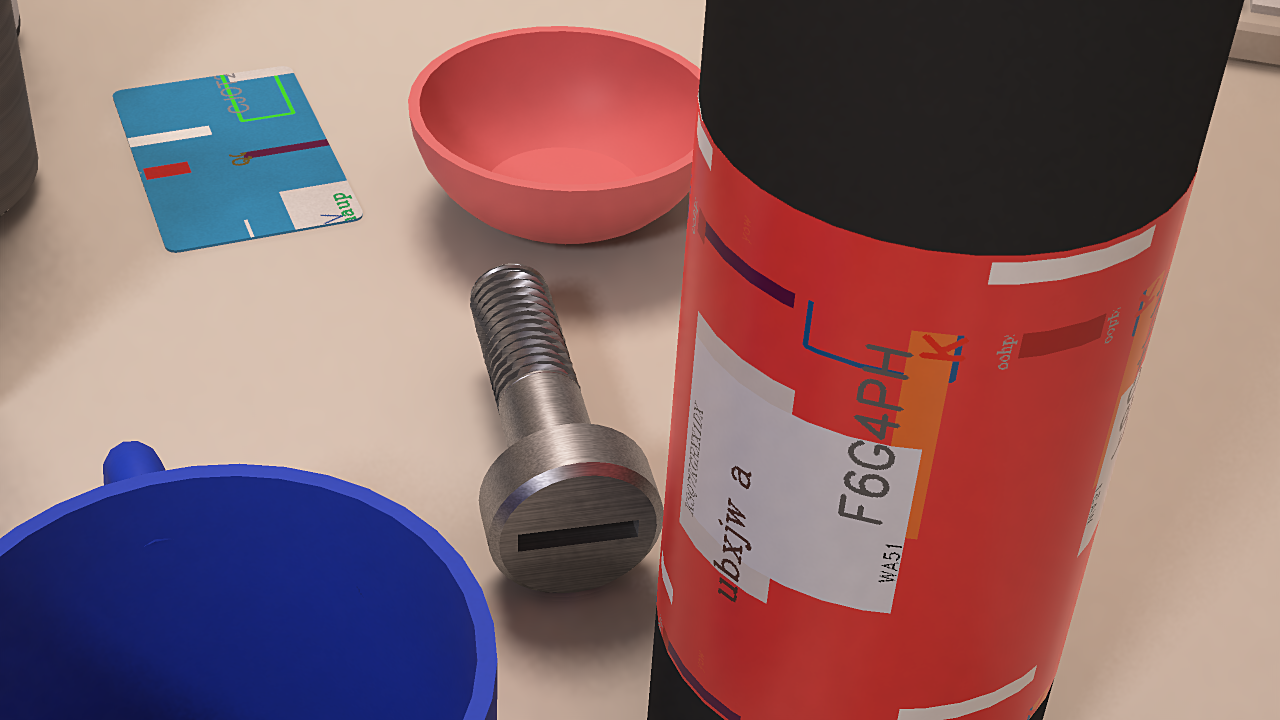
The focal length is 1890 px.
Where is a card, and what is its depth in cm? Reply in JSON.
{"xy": [233, 159], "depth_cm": 53.8}
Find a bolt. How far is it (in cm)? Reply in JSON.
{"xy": [556, 463], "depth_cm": 39.0}
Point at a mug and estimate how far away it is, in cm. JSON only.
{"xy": [238, 603], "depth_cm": 33.1}
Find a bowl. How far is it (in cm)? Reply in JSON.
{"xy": [559, 130], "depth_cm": 54.7}
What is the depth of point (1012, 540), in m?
0.30
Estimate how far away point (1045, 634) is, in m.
0.32
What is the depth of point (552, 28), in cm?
54.2
